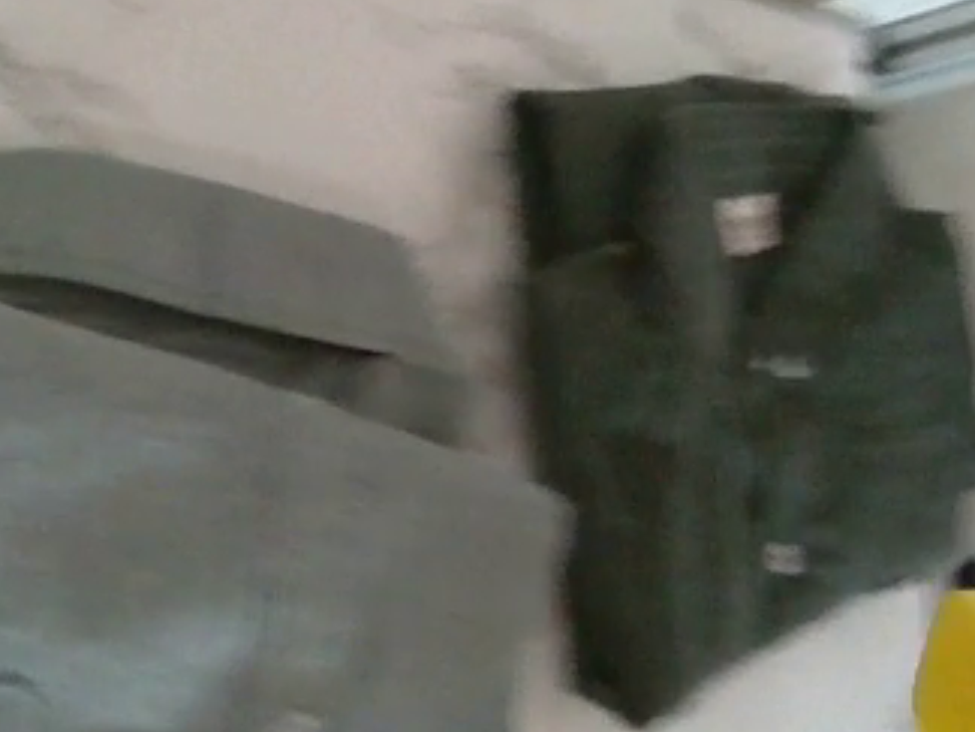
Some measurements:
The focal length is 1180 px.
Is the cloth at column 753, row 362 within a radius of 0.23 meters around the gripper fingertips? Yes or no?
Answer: no
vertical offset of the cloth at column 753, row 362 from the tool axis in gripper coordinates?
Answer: down: 0.179 meters
